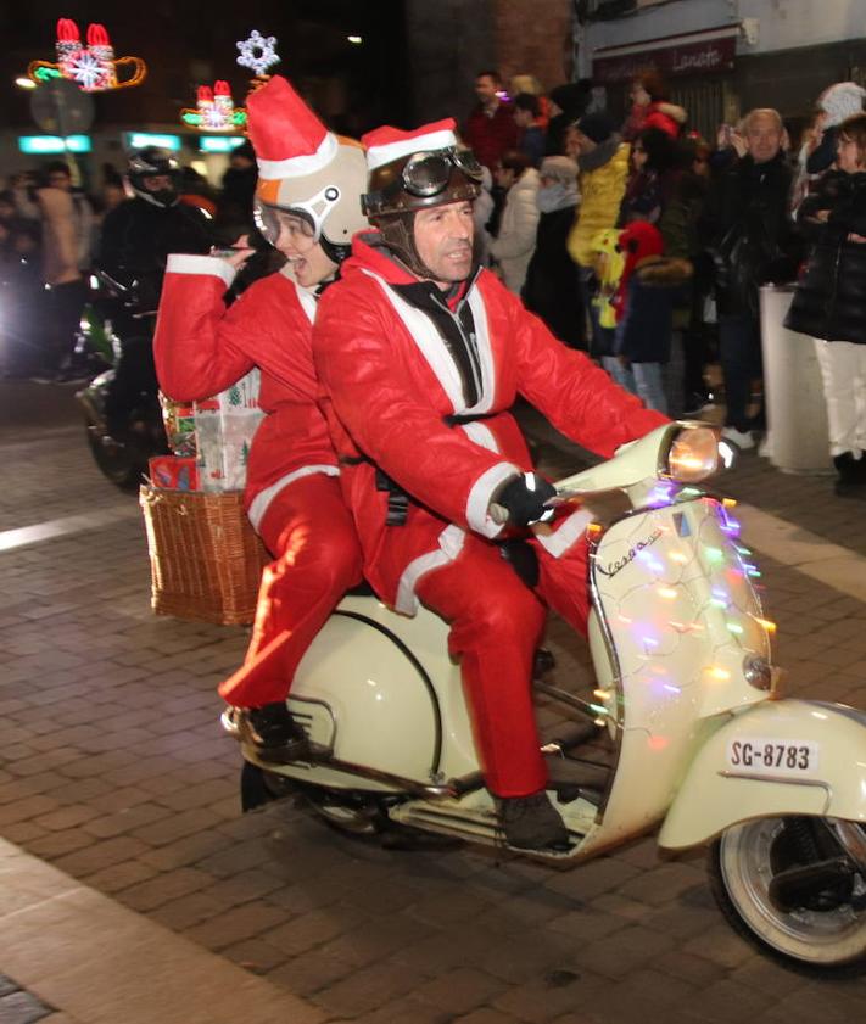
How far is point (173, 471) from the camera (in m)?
6.566
